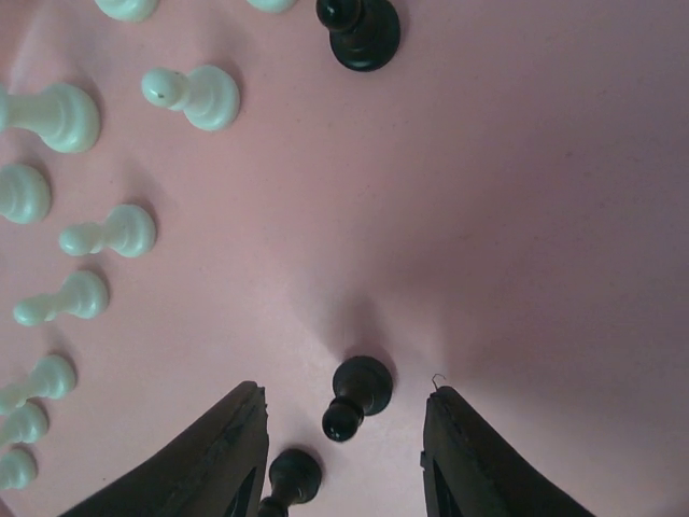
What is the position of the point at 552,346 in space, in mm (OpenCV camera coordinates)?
(47, 20, 94)

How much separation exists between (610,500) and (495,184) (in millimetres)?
78

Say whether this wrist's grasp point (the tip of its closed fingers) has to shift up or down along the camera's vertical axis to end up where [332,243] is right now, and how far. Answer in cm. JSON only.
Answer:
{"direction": "up", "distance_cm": 3.7}

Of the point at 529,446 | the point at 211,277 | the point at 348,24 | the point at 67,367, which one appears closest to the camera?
the point at 348,24

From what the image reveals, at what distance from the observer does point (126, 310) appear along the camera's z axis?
135mm

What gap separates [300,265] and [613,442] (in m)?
0.084

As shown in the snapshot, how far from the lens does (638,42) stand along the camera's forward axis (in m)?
0.078

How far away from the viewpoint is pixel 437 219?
97 mm

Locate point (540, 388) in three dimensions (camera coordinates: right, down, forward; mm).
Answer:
(45, 30, 97)

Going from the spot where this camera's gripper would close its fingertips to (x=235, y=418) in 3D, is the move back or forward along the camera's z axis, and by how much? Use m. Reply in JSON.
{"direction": "back", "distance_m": 0.024}

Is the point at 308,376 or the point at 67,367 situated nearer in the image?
the point at 308,376

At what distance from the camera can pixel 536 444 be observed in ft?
0.328

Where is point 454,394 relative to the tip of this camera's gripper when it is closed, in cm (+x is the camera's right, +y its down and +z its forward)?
(2.1, -0.7, -1.2)

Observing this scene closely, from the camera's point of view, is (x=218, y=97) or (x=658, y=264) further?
(x=218, y=97)

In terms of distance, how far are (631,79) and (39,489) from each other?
0.787ft

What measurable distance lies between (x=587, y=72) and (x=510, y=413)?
76 mm

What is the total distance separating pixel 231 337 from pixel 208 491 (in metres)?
0.065

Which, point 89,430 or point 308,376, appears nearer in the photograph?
point 308,376

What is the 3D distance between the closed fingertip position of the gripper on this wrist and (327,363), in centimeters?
2.1

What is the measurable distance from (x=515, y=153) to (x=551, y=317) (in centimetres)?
3.7

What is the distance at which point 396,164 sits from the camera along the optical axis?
98 mm

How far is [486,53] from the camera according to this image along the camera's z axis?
87mm

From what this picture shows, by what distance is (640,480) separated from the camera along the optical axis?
0.094m

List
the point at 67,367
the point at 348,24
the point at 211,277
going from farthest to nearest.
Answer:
the point at 67,367, the point at 211,277, the point at 348,24

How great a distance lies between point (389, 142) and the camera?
0.319ft

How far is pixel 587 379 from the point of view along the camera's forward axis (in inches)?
3.67

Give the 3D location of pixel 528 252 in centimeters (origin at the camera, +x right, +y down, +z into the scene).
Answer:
(4.0, -0.1, 9.2)
